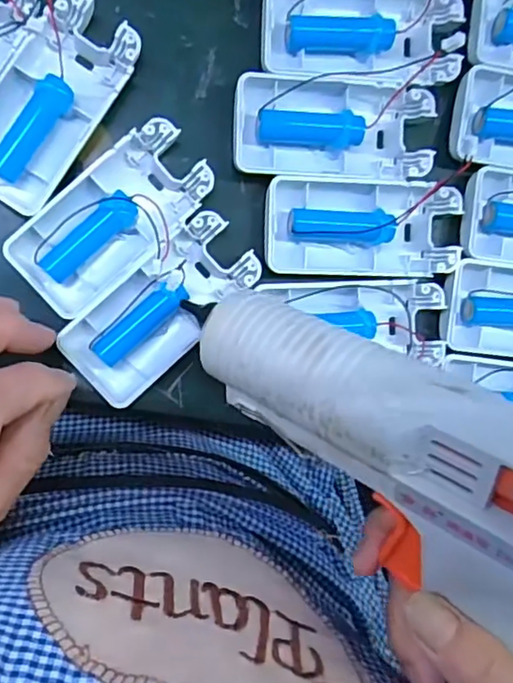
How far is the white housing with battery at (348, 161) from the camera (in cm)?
27.0
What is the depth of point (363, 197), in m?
0.27
